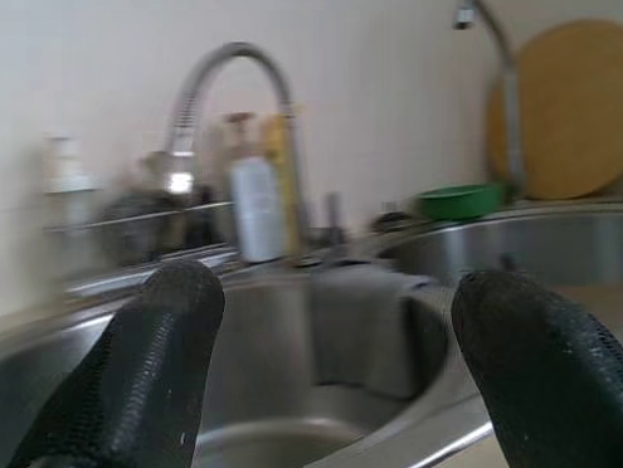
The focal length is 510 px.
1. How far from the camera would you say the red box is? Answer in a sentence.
I don't see a red box.
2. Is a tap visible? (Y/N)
Y
